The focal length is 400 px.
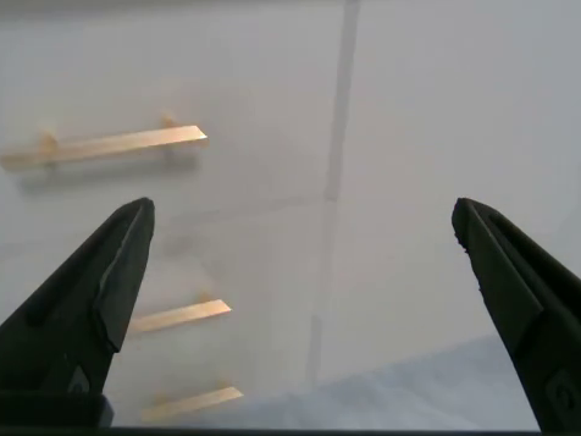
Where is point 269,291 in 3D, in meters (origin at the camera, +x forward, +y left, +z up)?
(0.514, 0.028, -0.095)

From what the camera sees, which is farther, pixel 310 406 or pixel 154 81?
pixel 310 406

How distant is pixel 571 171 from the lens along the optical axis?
0.566m

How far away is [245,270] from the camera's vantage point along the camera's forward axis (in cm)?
47.6

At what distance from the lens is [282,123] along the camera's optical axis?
37.3cm

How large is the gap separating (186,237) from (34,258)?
0.471ft

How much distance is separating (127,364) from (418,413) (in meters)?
0.603

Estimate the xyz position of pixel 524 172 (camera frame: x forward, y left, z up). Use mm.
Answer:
(531, -305, 59)

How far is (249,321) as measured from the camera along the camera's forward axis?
1.778ft

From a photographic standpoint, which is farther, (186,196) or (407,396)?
(407,396)

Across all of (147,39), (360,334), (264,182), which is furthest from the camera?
(360,334)

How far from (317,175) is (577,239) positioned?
556mm

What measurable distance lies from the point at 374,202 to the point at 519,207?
0.813 ft

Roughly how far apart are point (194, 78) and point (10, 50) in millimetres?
127

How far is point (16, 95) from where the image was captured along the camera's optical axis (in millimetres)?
285

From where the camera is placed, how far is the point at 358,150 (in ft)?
1.378

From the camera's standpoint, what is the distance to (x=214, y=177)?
38.4cm

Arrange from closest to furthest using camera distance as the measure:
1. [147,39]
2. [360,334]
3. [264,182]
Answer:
[147,39]
[264,182]
[360,334]

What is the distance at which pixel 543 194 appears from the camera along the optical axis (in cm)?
57.9

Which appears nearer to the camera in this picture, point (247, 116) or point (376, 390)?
point (247, 116)

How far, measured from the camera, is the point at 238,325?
0.538m

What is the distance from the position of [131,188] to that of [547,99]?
45.7cm

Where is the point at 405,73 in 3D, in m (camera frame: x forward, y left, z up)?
(0.377, -0.107, 0.135)
